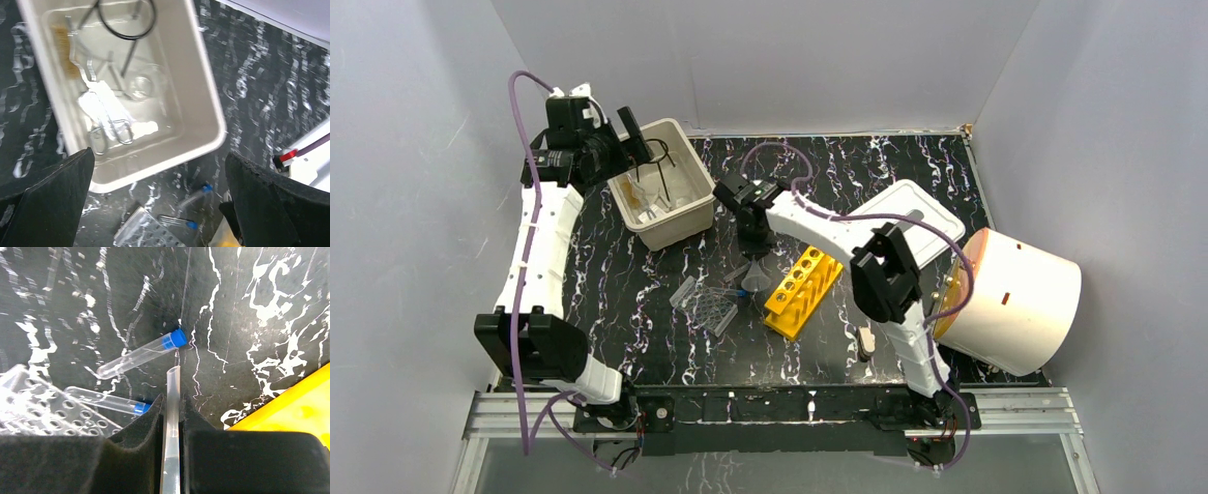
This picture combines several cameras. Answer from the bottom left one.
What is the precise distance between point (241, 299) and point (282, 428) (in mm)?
126

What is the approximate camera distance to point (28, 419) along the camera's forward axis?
25.3cm

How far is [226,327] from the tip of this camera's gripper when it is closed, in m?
0.071

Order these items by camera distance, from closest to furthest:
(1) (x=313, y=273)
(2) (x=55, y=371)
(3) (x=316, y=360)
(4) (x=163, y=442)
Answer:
1. (4) (x=163, y=442)
2. (1) (x=313, y=273)
3. (3) (x=316, y=360)
4. (2) (x=55, y=371)

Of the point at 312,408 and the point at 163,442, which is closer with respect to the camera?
the point at 163,442

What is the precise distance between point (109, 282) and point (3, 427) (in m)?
0.216

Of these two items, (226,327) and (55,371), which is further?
(55,371)

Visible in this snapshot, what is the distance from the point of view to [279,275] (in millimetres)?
146

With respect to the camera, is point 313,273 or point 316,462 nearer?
point 316,462

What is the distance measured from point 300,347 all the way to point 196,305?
9.1 centimetres

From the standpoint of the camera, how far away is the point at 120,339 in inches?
7.44

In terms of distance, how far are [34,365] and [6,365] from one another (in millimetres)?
27

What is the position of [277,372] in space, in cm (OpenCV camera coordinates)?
(9.8, 0.2, 18.6)

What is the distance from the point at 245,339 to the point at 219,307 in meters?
0.034

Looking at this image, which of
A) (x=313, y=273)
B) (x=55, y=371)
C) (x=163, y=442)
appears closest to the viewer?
(x=163, y=442)

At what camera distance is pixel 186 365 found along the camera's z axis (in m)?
0.194

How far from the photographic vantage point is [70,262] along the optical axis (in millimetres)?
162

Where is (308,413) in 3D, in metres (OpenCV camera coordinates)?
(0.127, 0.038, 0.186)

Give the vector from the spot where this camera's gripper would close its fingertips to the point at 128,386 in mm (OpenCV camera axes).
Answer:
(-40, -4, 65)

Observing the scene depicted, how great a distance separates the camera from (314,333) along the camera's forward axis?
0.163 metres

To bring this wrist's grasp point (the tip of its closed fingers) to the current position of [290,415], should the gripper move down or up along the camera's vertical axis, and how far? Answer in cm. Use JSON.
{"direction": "down", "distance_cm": 2.2}

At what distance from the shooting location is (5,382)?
0.724 ft

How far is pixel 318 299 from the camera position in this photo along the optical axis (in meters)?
0.150

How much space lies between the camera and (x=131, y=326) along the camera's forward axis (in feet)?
0.595

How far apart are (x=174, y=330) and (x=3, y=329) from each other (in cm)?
14.3

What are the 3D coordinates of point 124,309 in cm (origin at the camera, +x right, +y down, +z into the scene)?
(-3.0, -4.7, 17.4)

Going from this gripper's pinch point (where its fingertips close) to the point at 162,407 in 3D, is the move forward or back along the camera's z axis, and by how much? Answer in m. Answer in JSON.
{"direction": "back", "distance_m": 0.031}
